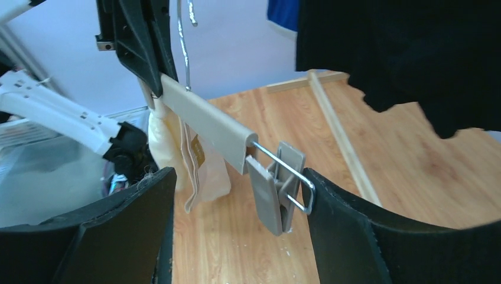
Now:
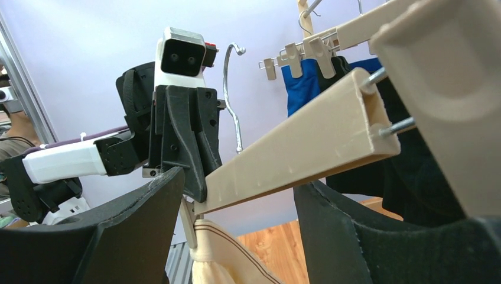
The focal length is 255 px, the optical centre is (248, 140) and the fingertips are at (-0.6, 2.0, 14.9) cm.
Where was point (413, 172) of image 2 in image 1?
[397, 53]
